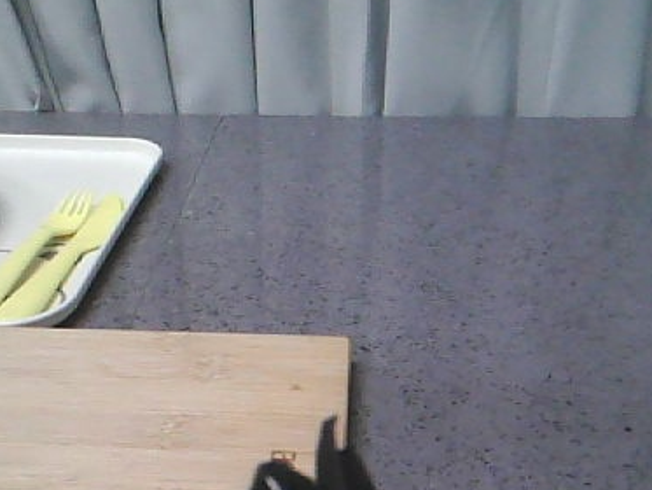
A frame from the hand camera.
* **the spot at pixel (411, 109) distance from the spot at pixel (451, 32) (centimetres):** 7.1
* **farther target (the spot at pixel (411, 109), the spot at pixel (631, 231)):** spot at pixel (411, 109)
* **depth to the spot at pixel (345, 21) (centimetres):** 71.1
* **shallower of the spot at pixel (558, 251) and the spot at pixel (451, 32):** spot at pixel (558, 251)
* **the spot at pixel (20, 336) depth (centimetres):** 40.8
